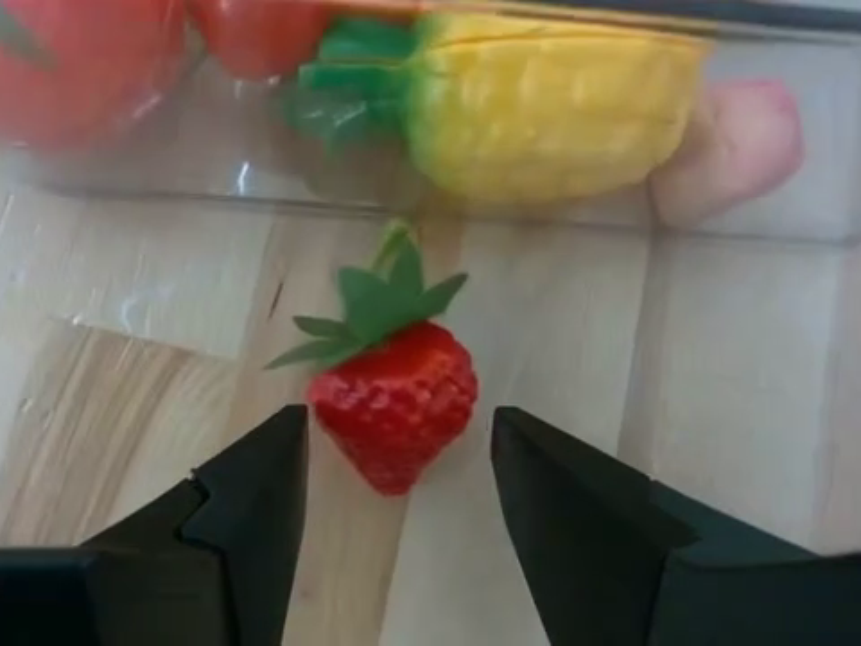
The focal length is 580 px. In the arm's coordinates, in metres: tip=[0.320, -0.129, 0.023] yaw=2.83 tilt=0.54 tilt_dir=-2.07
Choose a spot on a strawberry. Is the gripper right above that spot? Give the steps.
Strawberry: pixel (391, 399)
Where the gripper would land: (402, 430)
Gap right in the picture ≈ -0.004 m
Gap up in the picture ≈ 0.005 m
Picture right, in the arm's axes = (cos(yaw), sin(yaw)) = (cos(2.83), sin(2.83)) = (-0.952, 0.307)
Picture up, in the arm's axes = (-sin(yaw), cos(yaw)) = (-0.307, -0.952)
Move = gap right * picture right + gap up * picture up = -0.004 * (-0.952, 0.307) + 0.005 * (-0.307, -0.952) = (0.002, -0.006) m
Goal = tip + move = (0.320, -0.129) + (0.002, -0.006) = (0.322, -0.135) m
Distance to move = sqrt(0.002^2 + (-0.006)^2) = 0.006 m
Lined up (within 0.02 m)? 0.006 < 0.02, so yes
